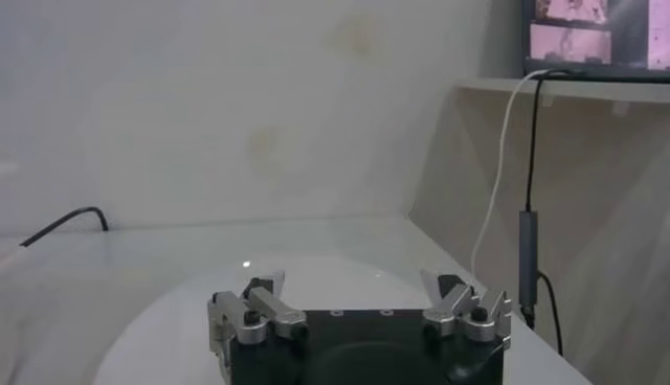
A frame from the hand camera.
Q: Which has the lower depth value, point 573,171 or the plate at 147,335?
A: plate at 147,335
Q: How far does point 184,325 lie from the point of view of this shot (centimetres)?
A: 34.7
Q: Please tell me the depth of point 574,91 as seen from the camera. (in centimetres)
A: 41.6
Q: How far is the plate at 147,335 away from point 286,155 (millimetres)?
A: 361
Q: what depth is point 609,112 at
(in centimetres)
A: 76.0
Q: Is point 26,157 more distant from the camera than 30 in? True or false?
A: false
